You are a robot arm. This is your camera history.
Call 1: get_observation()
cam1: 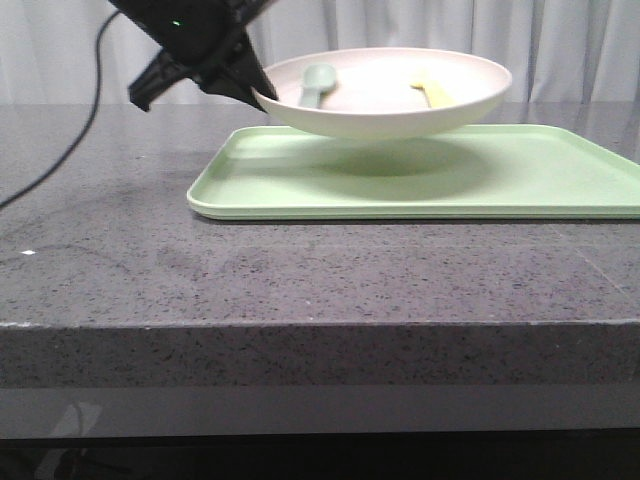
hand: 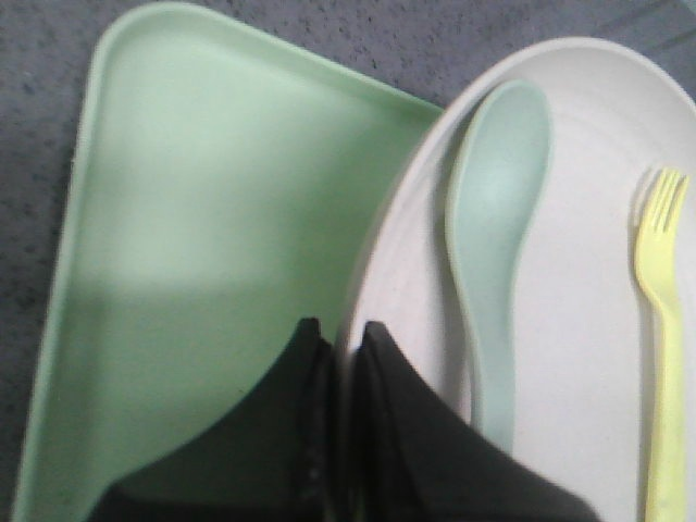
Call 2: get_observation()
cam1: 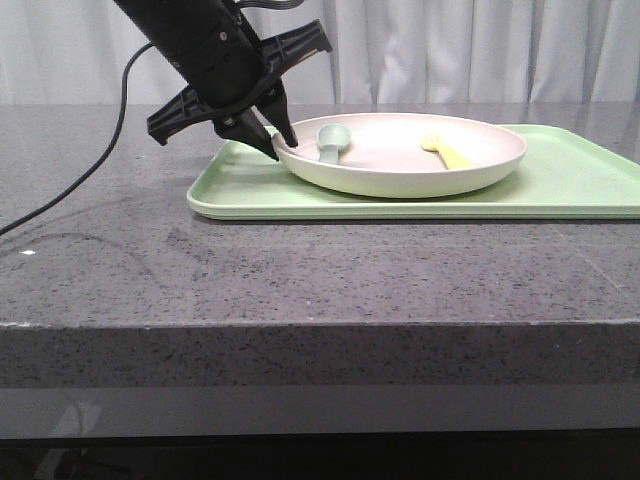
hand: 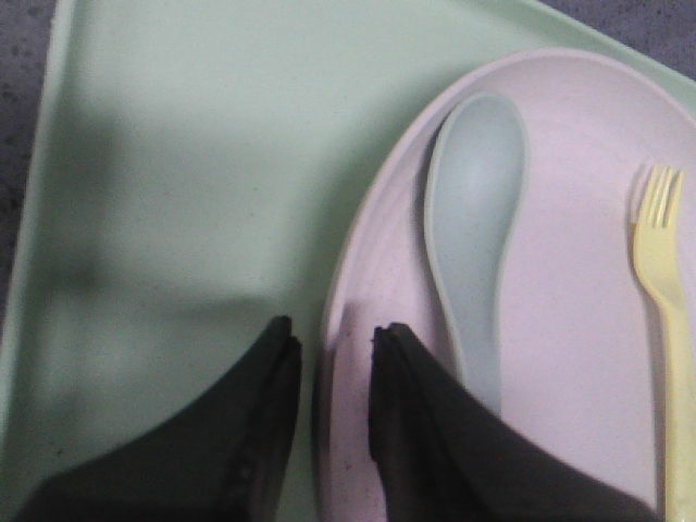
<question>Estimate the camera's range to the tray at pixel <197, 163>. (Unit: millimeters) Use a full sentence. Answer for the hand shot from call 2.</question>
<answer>The distance between the lens and the tray at pixel <197, 163> is 136 mm.</answer>
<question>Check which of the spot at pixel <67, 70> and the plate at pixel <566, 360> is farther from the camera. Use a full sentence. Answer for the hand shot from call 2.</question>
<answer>When the spot at pixel <67, 70> and the plate at pixel <566, 360> are compared by camera distance, the farther is the plate at pixel <566, 360>.</answer>
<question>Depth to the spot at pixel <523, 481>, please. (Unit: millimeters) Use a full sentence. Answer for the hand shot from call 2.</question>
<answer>The distance from the camera to the spot at pixel <523, 481> is 66 mm.</answer>
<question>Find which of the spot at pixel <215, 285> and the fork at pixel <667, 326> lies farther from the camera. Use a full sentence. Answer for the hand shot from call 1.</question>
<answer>Of the pair the spot at pixel <215, 285> and the fork at pixel <667, 326>, the one farther out is the fork at pixel <667, 326>.</answer>
